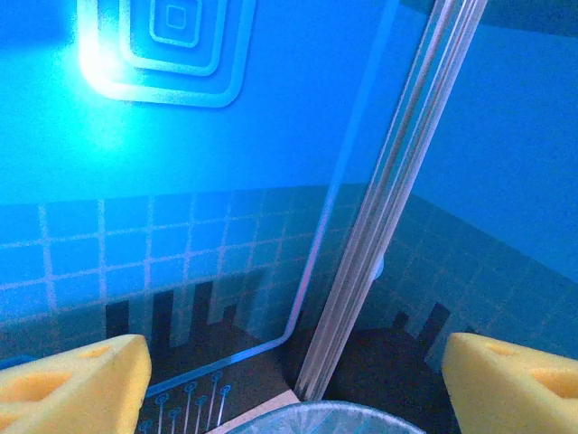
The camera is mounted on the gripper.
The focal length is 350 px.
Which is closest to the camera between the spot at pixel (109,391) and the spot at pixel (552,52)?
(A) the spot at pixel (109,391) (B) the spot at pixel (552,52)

A

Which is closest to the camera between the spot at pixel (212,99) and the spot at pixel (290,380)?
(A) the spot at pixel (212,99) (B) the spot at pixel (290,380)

A

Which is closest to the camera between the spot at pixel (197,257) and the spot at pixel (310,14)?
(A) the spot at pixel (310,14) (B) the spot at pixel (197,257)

A

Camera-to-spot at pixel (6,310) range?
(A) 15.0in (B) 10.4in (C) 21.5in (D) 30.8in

B

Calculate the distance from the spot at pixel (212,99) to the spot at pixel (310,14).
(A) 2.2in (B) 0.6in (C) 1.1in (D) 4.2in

D

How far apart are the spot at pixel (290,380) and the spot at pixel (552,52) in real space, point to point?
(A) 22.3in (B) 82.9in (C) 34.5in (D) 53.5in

A

